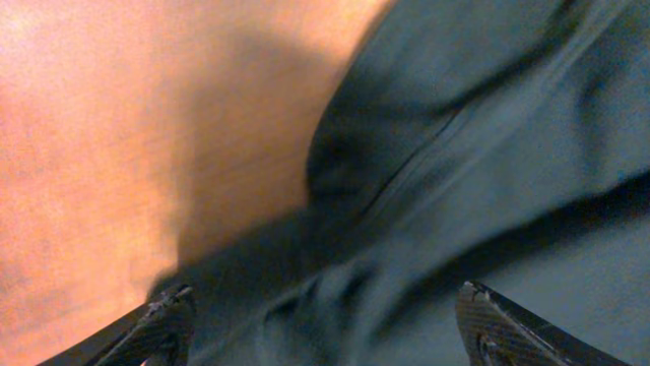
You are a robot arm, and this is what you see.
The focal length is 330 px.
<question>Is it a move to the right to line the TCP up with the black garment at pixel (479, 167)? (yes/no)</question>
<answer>Yes.</answer>
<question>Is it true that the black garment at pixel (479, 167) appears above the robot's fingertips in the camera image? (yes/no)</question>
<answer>Yes.</answer>
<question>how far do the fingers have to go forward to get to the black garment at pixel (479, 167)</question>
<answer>3.7 in.</answer>
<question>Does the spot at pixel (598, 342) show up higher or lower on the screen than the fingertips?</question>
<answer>Lower.</answer>
